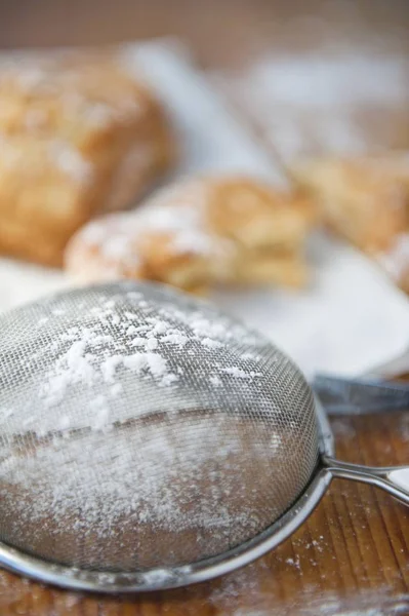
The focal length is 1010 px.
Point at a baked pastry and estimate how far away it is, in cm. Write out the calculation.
Position in the image: (199, 238)
Edge pixels: (68, 248), (308, 228)
Apparent size = √((308 - 68)² + (248 - 228)²) = 241 px
Real size ≈ 8.0 cm
Distance = focal length · real size / apparent size = 1010 · 8.0 / 241 = 33.5 cm
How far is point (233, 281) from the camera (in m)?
0.338
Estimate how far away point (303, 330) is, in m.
0.321
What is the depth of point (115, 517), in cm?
24.6
